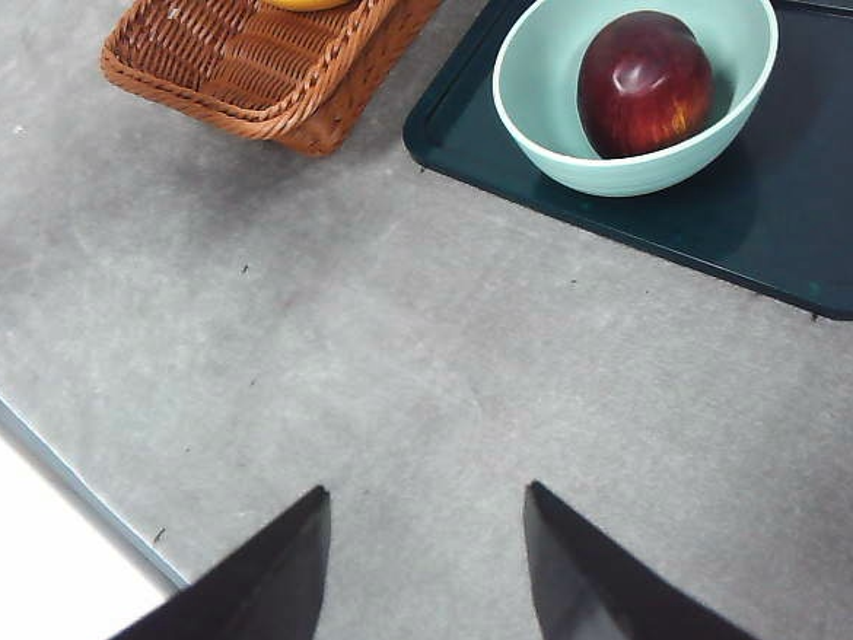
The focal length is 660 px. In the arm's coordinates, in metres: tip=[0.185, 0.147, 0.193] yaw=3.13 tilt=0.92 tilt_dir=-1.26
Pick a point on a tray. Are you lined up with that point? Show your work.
Tray: pixel (807, 219)
Where the gripper would land if lowered straight down: (584, 610)
Gap right in the picture ≈ 0.116 m
Gap up in the picture ≈ 0.159 m
Picture right, in the arm's axes = (cos(yaw), sin(yaw)) = (cos(3.13), sin(3.13)) = (-1.000, 0.012)
Picture up, in the arm's axes = (-sin(yaw), cos(yaw)) = (-0.012, -1.000)
Move = gap right * picture right + gap up * picture up = 0.116 * (-1.000, 0.012) + 0.159 * (-0.012, -1.000) = (-0.118, -0.158) m
Target = tip + move = (0.185, 0.147) + (-0.118, -0.158) = (0.067, -0.011) m
Distance to move = sqrt((-0.118)^2 + (-0.158)^2) = 0.197 m
Lined up (within 0.02 m)? 0.197 >= 0.02, so no
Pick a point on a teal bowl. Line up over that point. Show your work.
Teal bowl: pixel (632, 166)
Where the gripper would land if lowered straight down: (584, 610)
Gap right in the picture ≈ 0.047 m
Gap up in the picture ≈ 0.163 m
Picture right, in the arm's axes = (cos(yaw), sin(yaw)) = (cos(3.13), sin(3.13)) = (-1.000, 0.012)
Picture up, in the arm's axes = (-sin(yaw), cos(yaw)) = (-0.012, -1.000)
Move = gap right * picture right + gap up * picture up = 0.047 * (-1.000, 0.012) + 0.163 * (-0.012, -1.000) = (-0.049, -0.162) m
Target = tip + move = (0.185, 0.147) + (-0.049, -0.162) = (0.136, -0.015) m
Distance to move = sqrt((-0.049)^2 + (-0.162)^2) = 0.169 m
Lined up to begin with (within 0.02 m)? 0.169 >= 0.02, so no
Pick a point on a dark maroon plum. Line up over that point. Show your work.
Dark maroon plum: pixel (645, 82)
Where the gripper would land if lowered straight down: (584, 610)
Gap right in the picture ≈ 0.059 m
Gap up in the picture ≈ 0.205 m
Picture right, in the arm's axes = (cos(yaw), sin(yaw)) = (cos(3.13), sin(3.13)) = (-1.000, 0.012)
Picture up, in the arm's axes = (-sin(yaw), cos(yaw)) = (-0.012, -1.000)
Move = gap right * picture right + gap up * picture up = 0.059 * (-1.000, 0.012) + 0.205 * (-0.012, -1.000) = (-0.061, -0.204) m
Target = tip + move = (0.185, 0.147) + (-0.061, -0.204) = (0.124, -0.057) m
Distance to move = sqrt((-0.061)^2 + (-0.204)^2) = 0.213 m
Lined up to begin with (within 0.02 m)? 0.213 >= 0.02, so no
